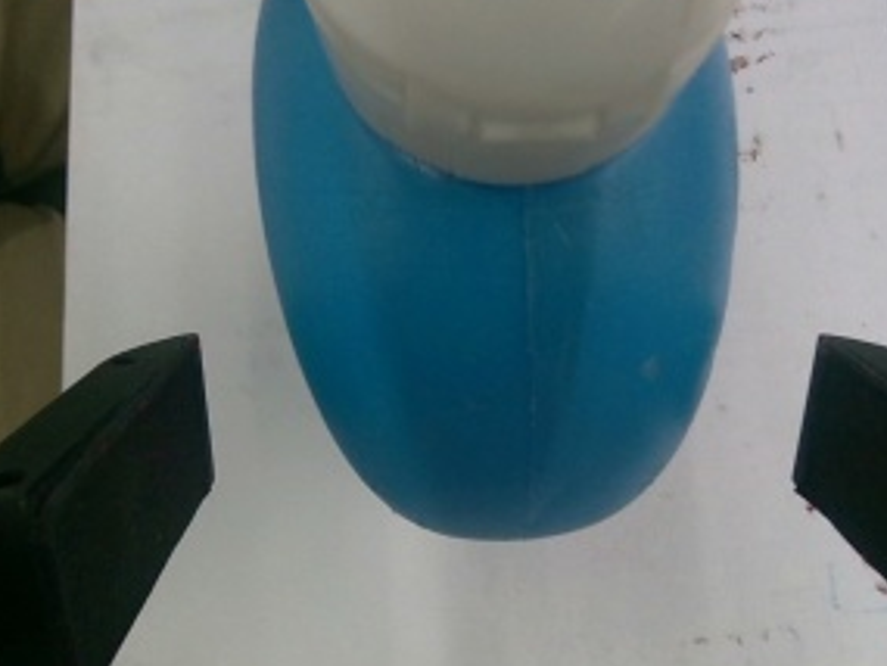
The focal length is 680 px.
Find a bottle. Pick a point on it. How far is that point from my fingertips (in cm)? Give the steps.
Where the fingertips would meet: pixel (491, 365), depth ~ 11.2 cm
Bottle: pixel (511, 340), depth ~ 6.3 cm
Forward = object depth - fingertip depth = 6.3 - 11.2 = -4.9 cm
Right of the fingertips ~ -0.2 cm
Down from the fingertips ~ -0.5 cm
Straight-line distance = sqrt(forward**2 + right**2 + down**2) = sqrt((-4.9)**2 + (-0.2)**2 + (-0.5)**2) = 4.9 cm
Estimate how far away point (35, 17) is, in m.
0.371
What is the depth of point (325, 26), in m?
0.047
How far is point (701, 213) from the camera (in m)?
0.065
